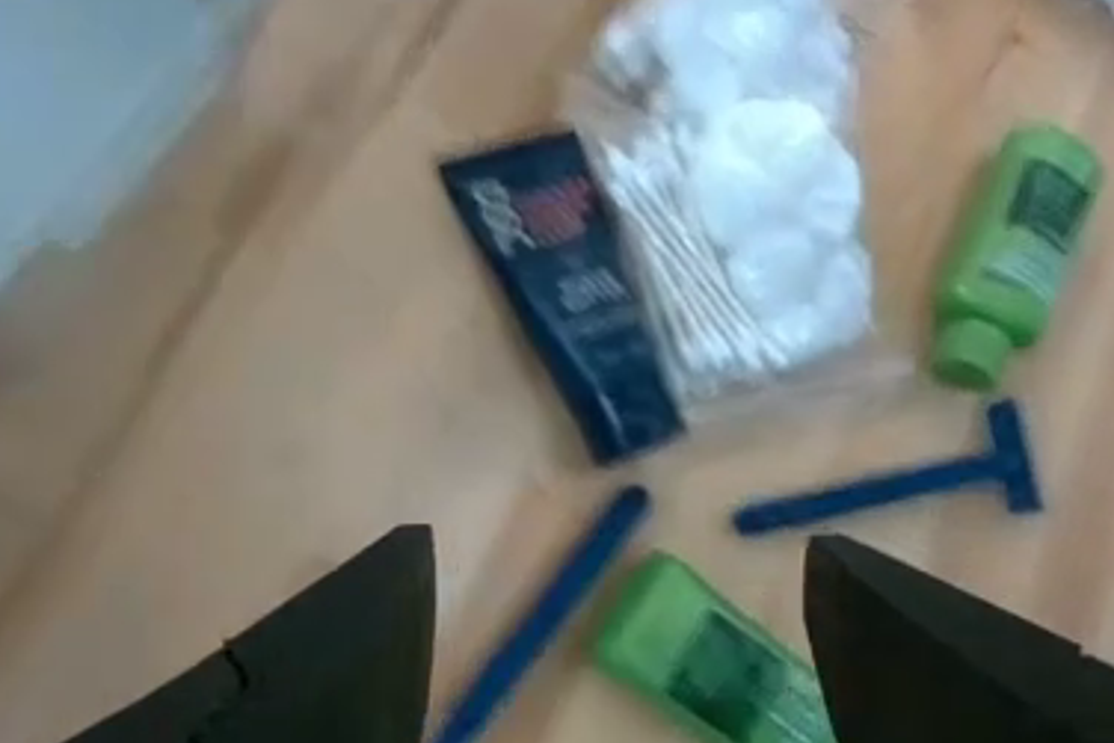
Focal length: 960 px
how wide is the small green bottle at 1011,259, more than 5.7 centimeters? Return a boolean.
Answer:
False
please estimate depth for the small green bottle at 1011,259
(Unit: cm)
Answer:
31.6 centimeters
